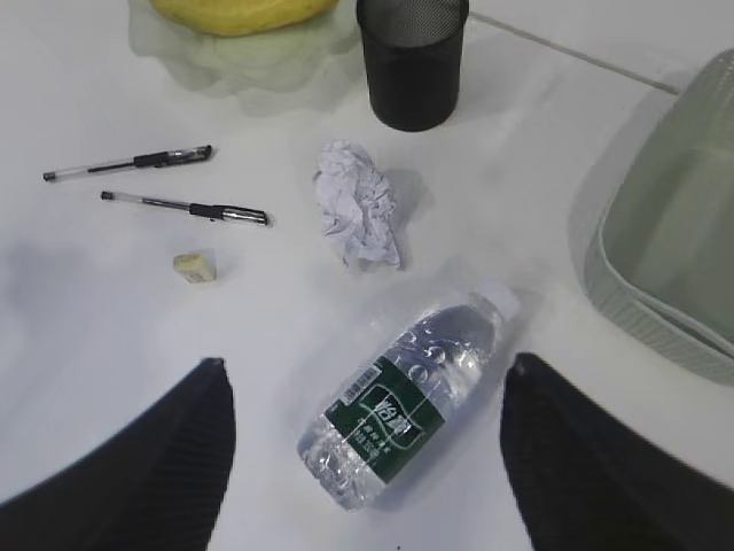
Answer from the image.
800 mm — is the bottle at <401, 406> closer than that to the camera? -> yes
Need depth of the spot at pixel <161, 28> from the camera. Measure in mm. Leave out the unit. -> 530
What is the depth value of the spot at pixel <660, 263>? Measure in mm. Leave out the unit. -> 424
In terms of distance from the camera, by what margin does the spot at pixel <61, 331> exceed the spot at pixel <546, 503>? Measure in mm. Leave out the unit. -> 361
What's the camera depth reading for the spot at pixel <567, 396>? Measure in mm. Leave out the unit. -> 97
